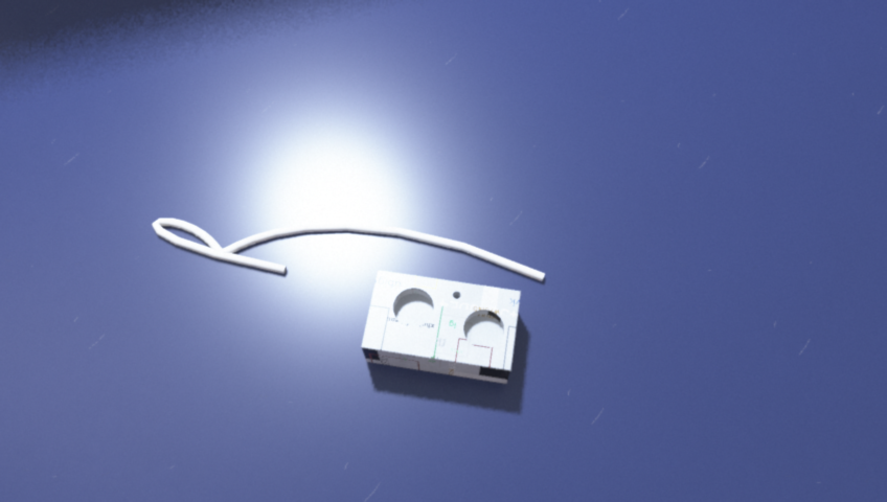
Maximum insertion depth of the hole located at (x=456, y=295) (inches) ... 0.3
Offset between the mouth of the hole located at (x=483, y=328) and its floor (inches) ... 0.4
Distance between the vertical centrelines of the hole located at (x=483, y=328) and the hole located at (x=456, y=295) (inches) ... 1.1
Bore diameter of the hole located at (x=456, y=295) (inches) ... 0.2
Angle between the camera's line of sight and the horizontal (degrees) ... 66
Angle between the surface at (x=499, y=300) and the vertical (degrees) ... 90
